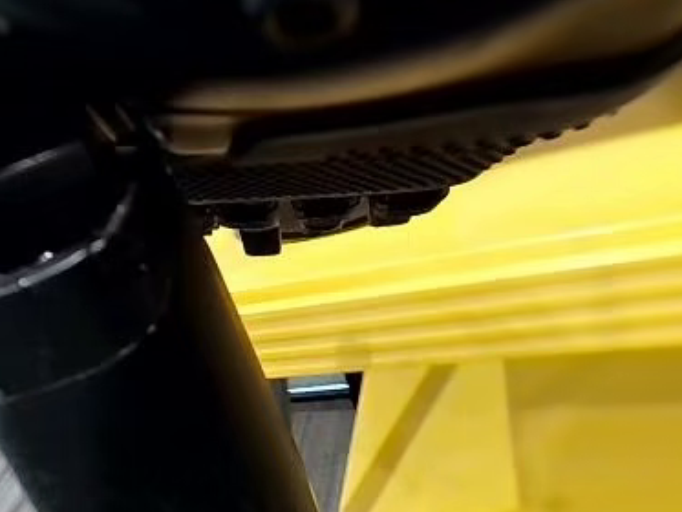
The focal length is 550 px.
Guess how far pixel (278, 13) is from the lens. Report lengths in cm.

5.2

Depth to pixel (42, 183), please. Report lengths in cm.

5.7

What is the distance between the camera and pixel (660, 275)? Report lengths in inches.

10.0

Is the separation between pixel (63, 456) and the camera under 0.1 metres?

yes

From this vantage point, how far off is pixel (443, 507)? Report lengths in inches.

24.5

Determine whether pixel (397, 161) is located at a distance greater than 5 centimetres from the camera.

yes

